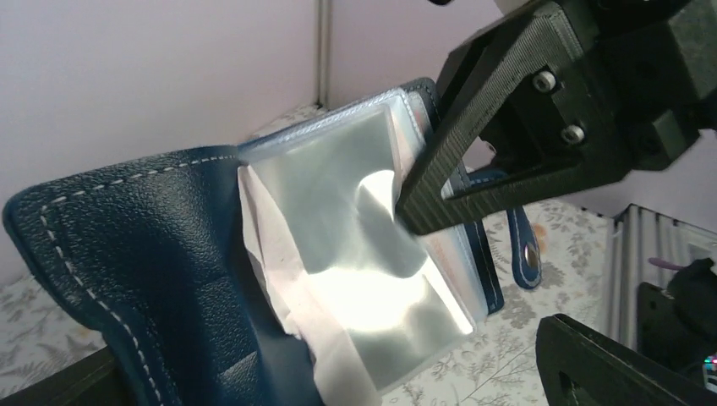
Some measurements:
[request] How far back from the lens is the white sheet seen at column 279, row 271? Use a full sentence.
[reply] In this image, the depth of the white sheet seen at column 279, row 271 is roughly 10.8 centimetres.
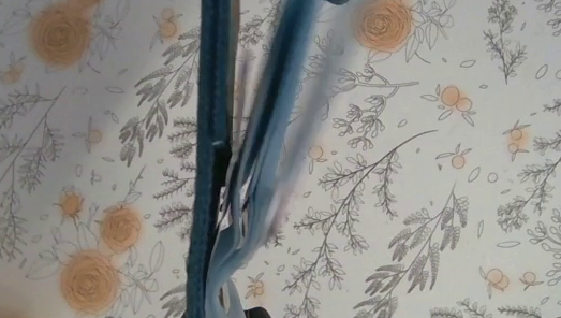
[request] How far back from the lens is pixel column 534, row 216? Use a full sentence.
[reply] In this image, the depth of pixel column 534, row 216 is roughly 30.9 centimetres.
